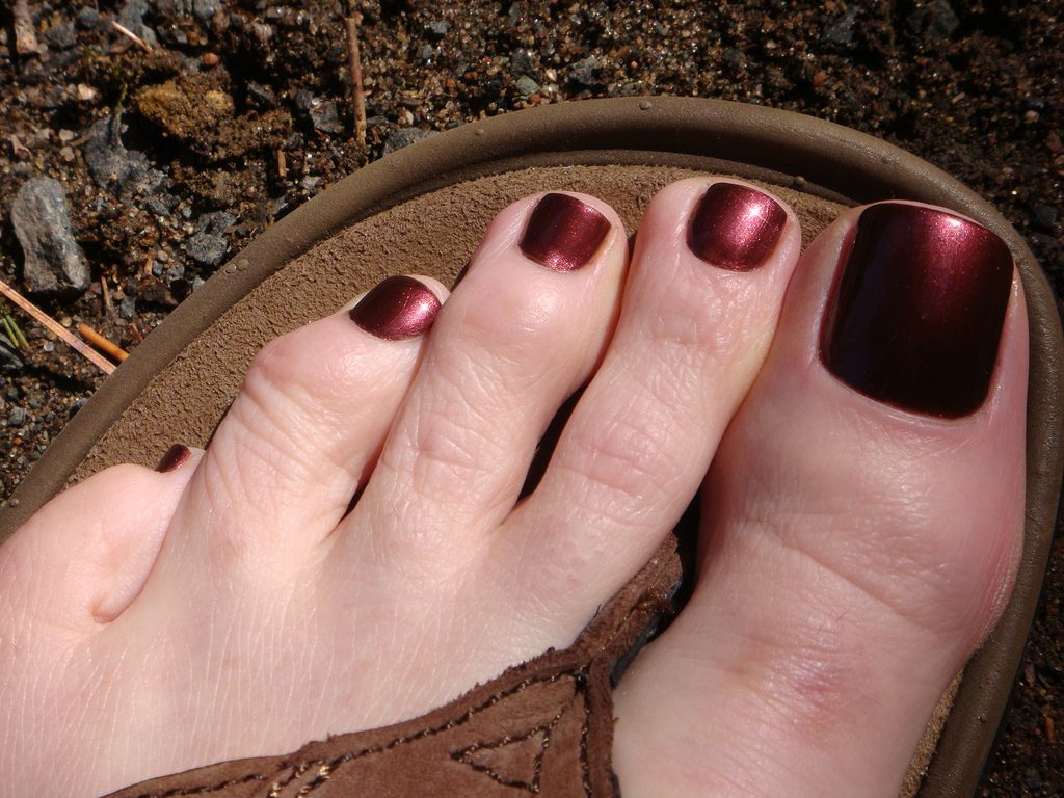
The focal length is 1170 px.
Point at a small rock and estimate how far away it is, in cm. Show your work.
Location: (48, 239)
Edge pixels: (32, 179), (62, 293)
Size in pixels = √((62 − 32)² + (293 − 179)²) = 118 px
Actual size ≈ 1.1 cm
Distance from the camera = focal length × actual size / size in pixels = 1170 × 1.1 / 118 = 10.9 cm
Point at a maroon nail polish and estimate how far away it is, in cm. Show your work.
Location: (919, 311)
Edge pixels: (910, 408), (927, 209)
Size in pixels = √((927 − 910)² + (408 − 209)²) = 200 px
Actual size ≈ 1.4 cm
Distance from the camera = focal length × actual size / size in pixels = 1170 × 1.4 / 200 = 8.2 cm
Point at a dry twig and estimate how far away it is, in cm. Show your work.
Location: (356, 77)
Edge pixels: (351, 11), (361, 145)
Size in pixels = √((361 − 351)² + (145 − 11)²) = 134 px
Actual size ≈ 1.2 cm
Distance from the camera = focal length × actual size / size in pixels = 1170 × 1.2 / 134 = 10.5 cm
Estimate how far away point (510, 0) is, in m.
0.108
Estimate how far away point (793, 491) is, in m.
0.088
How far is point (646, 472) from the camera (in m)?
0.089
